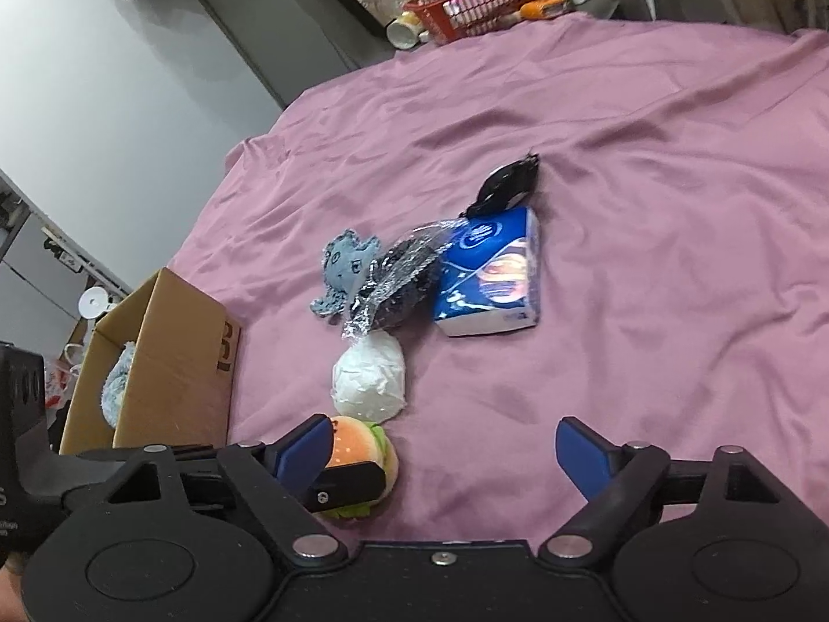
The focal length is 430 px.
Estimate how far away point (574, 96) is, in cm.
31.2
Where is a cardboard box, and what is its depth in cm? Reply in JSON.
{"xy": [178, 391], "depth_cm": 27.3}
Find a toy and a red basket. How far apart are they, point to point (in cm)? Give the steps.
Toy: at (346, 257), depth ≈ 30.0 cm
Red basket: at (471, 11), depth ≈ 49.3 cm
Offset across the image ≈ 39.8 cm
Depth offset = 49.3 − 30.0 = 19.3 cm
Total distance = √(offset across the image² + depth offset²) = √(39.8² + 19.3²) = 44.2 cm
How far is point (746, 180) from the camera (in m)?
0.206
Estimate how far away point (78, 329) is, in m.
1.880
